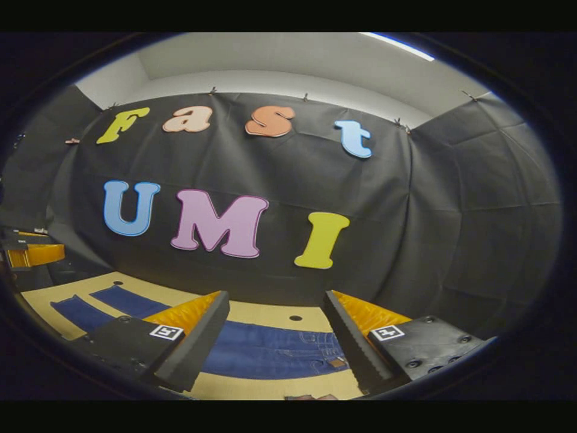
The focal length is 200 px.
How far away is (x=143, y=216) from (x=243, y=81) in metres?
0.98

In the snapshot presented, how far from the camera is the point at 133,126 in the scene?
1.745ft

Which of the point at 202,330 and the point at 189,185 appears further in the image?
the point at 189,185

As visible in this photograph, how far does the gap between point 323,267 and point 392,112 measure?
1277 millimetres

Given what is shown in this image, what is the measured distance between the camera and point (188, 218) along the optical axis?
2.221ft

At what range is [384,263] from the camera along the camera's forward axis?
0.80m

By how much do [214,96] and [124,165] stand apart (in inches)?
22.44

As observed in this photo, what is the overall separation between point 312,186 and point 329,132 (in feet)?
1.00

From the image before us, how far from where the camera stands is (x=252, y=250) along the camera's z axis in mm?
743

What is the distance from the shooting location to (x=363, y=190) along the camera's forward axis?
772 mm

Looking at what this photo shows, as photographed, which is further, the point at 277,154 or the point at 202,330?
the point at 277,154

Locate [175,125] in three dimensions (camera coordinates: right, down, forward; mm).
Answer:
(-478, -451, 641)

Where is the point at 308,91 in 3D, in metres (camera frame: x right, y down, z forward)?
(0.143, -0.924, 1.006)

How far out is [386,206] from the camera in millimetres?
789

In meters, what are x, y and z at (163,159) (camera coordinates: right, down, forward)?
(-0.504, -0.269, 0.634)

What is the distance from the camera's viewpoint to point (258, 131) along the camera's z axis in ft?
2.46

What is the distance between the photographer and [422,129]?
2.453 feet

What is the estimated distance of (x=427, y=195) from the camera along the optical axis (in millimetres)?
715

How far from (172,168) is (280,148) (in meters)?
0.46

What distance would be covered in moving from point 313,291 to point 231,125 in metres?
0.91
